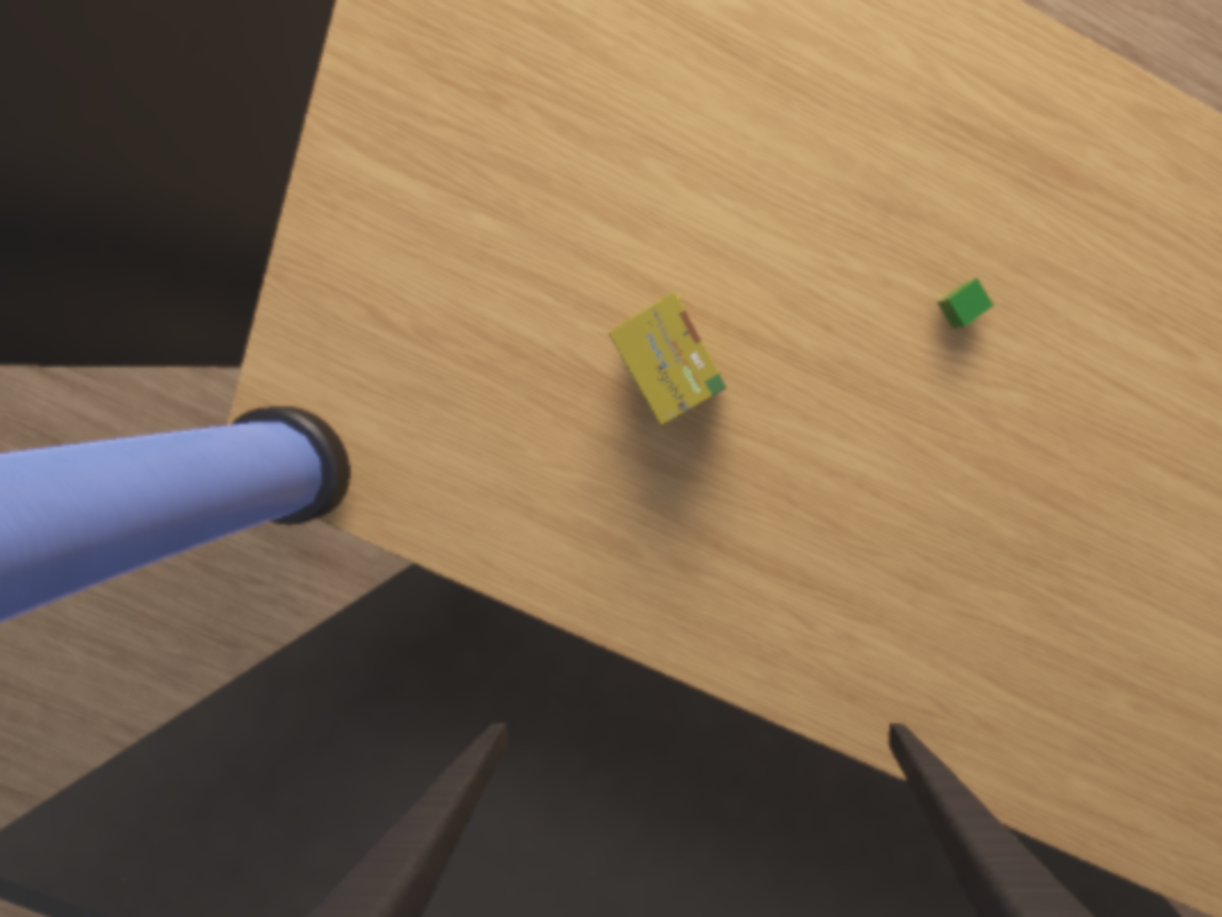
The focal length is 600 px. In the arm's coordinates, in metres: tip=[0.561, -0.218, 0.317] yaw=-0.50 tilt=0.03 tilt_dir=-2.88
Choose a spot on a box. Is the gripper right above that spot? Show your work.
Box: pixel (666, 359)
Going straight down, the gripper lands at: (706, 476)
Offset right in the picture ≈ -0.024 m
Offset up in the picture ≈ 0.085 m
Picture right, in the arm's axes = (cos(yaw), sin(yaw)) = (cos(-0.50), sin(-0.50)) = (0.878, -0.479)
Picture up, in the arm's axes = (-sin(yaw), cos(yaw)) = (0.479, 0.878)
Move = offset right · picture right + offset up · picture up = -0.024 · (0.878, -0.479) + 0.085 · (0.479, 0.878) = (0.020, 0.086) m
Target = tip + move = (0.561, -0.218) + (0.020, 0.086) = (0.581, -0.132) m
Distance to move = √(0.020² + 0.086²) = 0.088 m
Lined up (within 0.02 m)? 0.088 ≥ 0.02, so no
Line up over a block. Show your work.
Block: pixel (965, 304)
Going straight down, the gripper lands at: (706, 476)
Offset right in the picture ≈ 0.173 m
Offset up in the picture ≈ 0.120 m
Picture right, in the arm's axes = (cos(yaw), sin(yaw)) = (cos(-0.50), sin(-0.50)) = (0.878, -0.479)
Picture up, in the arm's axes = (-sin(yaw), cos(yaw)) = (0.479, 0.878)
Move = offset right · picture right + offset up · picture up = 0.173 · (0.878, -0.479) + 0.120 · (0.479, 0.878) = (0.209, 0.022) m
Target = tip + move = (0.561, -0.218) + (0.209, 0.022) = (0.770, -0.196) m
Distance to move = √(0.209² + 0.022²) = 0.210 m
Lined up before moving (within 0.02 m)? 0.210 ≥ 0.02, so no
